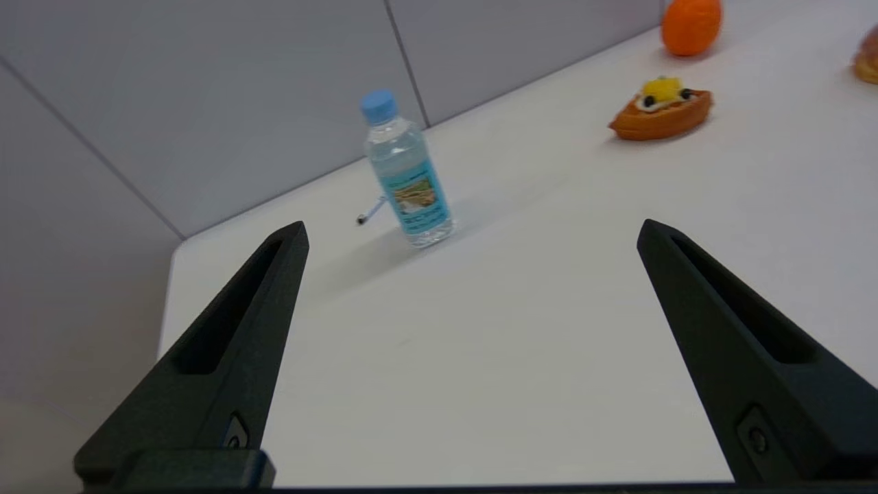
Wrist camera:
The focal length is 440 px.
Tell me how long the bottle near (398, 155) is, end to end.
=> approximately 17.4 cm
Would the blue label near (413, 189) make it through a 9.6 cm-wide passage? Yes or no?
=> yes
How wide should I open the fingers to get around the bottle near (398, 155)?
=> approximately 5.3 cm
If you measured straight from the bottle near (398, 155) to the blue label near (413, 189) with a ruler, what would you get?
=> approximately 4.3 cm
